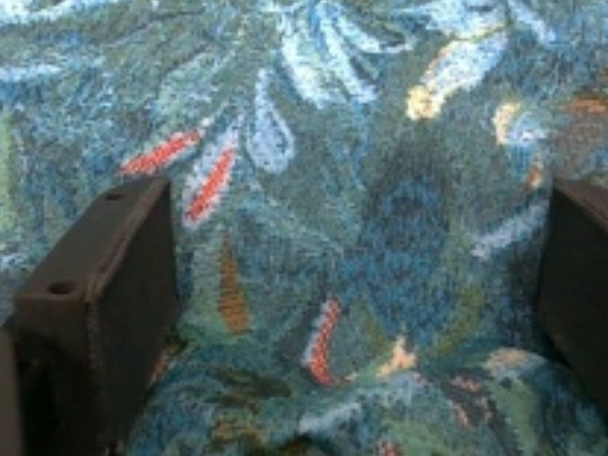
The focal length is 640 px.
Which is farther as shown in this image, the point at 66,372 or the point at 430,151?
the point at 430,151

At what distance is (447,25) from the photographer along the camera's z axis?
0.126m

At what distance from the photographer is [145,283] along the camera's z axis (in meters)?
0.079

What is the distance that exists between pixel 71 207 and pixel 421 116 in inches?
2.56

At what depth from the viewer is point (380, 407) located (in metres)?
0.082

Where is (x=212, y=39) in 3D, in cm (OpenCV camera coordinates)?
(-1.8, -3.7, 12.4)

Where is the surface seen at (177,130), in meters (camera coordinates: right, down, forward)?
(-0.023, -0.018, 0.116)

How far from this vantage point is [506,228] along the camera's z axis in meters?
0.096

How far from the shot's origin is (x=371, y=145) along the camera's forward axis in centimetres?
11.5

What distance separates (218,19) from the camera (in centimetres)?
12.6

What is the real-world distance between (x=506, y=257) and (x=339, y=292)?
0.027 meters

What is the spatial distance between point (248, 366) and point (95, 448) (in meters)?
0.025

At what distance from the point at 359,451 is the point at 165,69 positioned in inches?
3.12

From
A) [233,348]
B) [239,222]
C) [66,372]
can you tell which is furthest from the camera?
[239,222]

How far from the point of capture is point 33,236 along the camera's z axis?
0.111 metres

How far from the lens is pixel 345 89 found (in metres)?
0.119

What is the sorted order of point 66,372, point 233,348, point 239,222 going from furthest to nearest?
1. point 239,222
2. point 233,348
3. point 66,372

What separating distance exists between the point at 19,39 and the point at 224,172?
0.052 metres

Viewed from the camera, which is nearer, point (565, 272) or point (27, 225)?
point (565, 272)

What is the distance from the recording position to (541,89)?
0.343 feet

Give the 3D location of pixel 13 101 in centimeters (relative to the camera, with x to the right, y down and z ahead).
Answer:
(-5.5, -2.4, 11.9)

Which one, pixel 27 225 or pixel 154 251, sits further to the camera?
pixel 27 225

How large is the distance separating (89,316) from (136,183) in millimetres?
27
